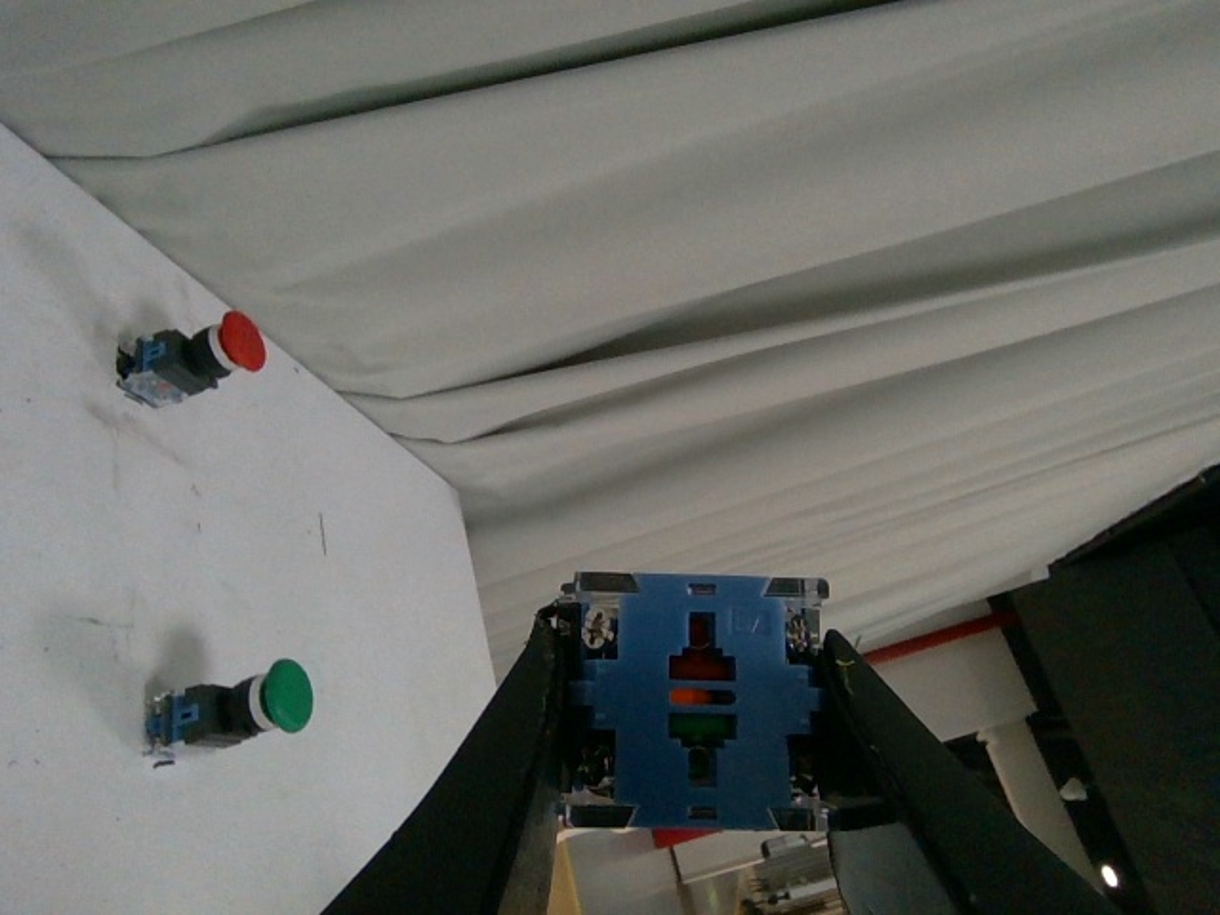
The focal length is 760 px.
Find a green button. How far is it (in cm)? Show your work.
Pixel: (286, 687)
Opposite edges: (286, 660), (286, 731)
Apparent span = 731 − 660 = 71 px
True span ≈ 3.5 cm
Depth = focal length × true span ÷ apparent span = 760 × 3.5 ÷ 71 = 37.5 cm
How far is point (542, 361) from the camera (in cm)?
73.0
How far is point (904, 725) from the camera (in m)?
0.078
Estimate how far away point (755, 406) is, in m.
0.854
